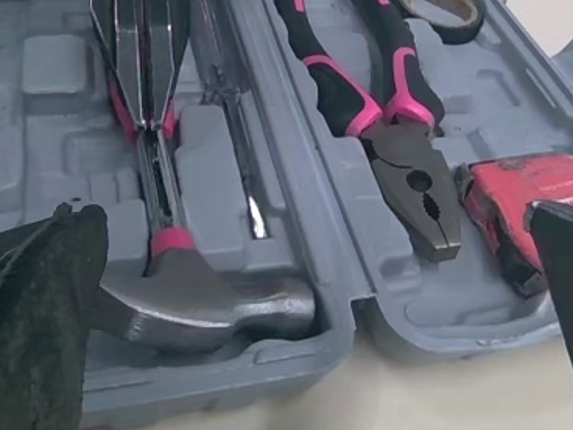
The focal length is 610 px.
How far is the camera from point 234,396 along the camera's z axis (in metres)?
0.160

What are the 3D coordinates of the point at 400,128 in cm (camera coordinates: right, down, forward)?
(4.2, -3.2, 22.4)

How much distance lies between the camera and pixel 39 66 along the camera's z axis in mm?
208

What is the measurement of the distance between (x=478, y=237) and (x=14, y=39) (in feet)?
0.610

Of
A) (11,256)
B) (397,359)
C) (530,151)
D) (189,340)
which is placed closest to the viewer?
(11,256)

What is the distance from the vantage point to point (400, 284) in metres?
0.191

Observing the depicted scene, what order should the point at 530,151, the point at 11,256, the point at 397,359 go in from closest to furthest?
the point at 11,256, the point at 397,359, the point at 530,151

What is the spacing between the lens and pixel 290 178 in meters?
0.197

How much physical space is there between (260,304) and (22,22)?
15.4 cm

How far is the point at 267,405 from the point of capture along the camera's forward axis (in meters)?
0.172

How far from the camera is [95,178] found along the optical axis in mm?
194

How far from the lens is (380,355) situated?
0.185m

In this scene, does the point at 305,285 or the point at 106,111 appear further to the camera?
the point at 106,111

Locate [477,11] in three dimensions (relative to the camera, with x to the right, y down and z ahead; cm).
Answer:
(9.2, -9.8, 28.9)

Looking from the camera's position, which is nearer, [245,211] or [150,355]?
[150,355]

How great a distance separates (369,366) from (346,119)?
0.088 metres

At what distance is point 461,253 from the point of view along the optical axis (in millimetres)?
205

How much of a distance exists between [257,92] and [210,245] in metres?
0.065

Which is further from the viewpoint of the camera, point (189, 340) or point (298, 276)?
point (298, 276)

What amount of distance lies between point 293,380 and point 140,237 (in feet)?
0.194

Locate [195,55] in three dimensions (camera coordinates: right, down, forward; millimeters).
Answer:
(-36, -63, 238)

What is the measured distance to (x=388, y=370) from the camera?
7.18 inches

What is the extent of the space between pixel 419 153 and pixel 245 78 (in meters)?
0.069
